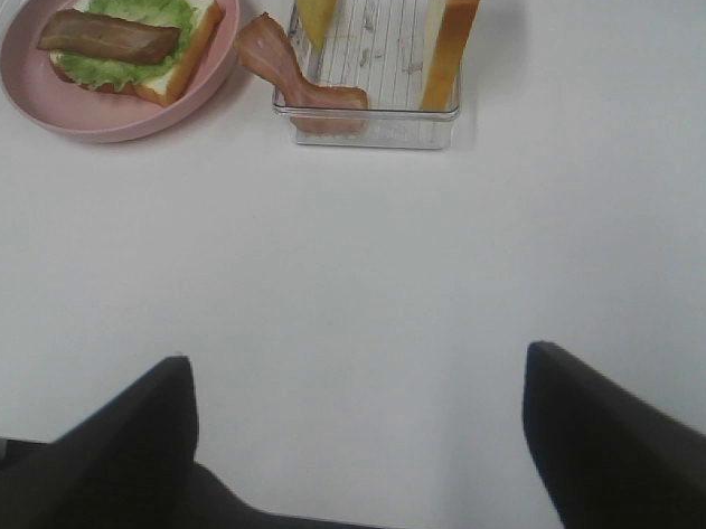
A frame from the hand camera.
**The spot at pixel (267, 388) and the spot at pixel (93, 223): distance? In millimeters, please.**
187

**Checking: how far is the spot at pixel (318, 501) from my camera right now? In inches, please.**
12.9

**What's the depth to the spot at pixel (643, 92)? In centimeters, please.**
42.4

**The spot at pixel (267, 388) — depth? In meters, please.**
0.357

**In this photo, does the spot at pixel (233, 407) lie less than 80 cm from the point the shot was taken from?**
yes

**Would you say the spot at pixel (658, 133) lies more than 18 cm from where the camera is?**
yes

